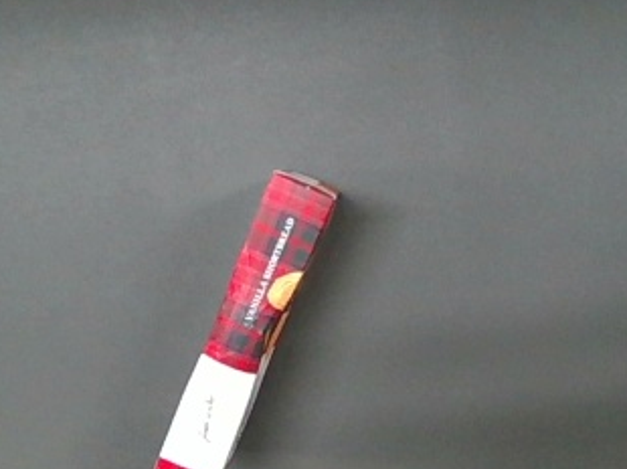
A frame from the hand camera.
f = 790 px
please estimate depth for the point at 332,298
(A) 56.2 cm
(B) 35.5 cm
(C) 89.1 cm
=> (A) 56.2 cm
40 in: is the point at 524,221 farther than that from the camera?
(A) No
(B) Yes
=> (A) No
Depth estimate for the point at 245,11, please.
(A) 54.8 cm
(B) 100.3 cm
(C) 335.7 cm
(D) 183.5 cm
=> (A) 54.8 cm
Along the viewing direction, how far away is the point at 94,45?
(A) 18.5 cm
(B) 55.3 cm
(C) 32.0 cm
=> (B) 55.3 cm
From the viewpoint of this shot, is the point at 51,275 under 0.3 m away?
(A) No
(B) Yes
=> (A) No
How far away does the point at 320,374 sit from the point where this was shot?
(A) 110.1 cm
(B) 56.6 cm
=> (B) 56.6 cm
